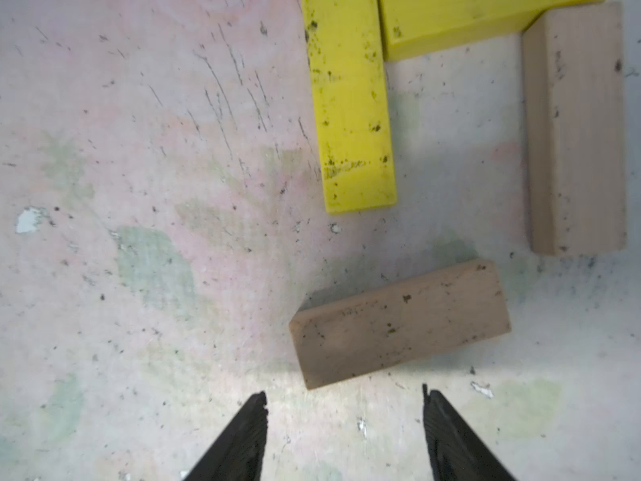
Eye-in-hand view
**Question:** Give the straight-line distance between the yellow block at [341, 22] and the tool tip. A rough figure will do.
**Answer:** approximately 133 mm

